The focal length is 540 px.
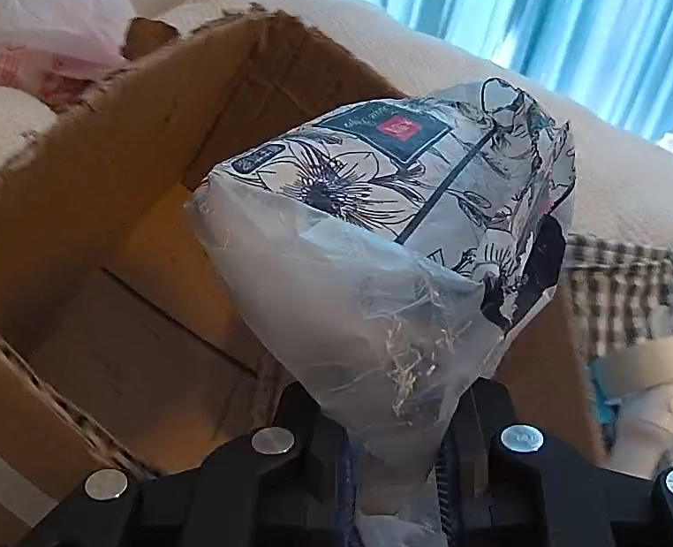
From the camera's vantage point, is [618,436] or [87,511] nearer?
[87,511]

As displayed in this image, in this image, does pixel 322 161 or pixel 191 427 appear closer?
pixel 322 161

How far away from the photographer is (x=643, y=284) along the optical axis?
39.3 cm

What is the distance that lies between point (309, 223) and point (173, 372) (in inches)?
7.85

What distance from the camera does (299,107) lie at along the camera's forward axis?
1.000 feet

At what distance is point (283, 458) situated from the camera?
3.15 inches

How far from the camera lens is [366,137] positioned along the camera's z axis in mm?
100

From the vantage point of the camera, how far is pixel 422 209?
0.094 metres

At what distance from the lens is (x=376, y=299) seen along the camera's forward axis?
8.3 cm

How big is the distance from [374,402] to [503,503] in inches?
1.01

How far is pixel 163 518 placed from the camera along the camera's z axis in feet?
0.236

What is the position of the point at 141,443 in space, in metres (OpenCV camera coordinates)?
(-0.089, 0.078, 0.230)

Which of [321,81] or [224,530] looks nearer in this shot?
[224,530]

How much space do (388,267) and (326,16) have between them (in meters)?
0.688

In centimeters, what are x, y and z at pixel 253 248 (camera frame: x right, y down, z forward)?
(-1.3, -0.4, 8.5)

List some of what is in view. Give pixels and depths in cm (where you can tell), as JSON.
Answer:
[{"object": "open cardboard box", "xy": [77, 194]}, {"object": "cardboard roll", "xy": [655, 362]}, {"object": "floral-printed plastic packet", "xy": [404, 212], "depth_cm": 9.2}]

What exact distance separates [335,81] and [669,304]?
0.319m

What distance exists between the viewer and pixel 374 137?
0.100 metres
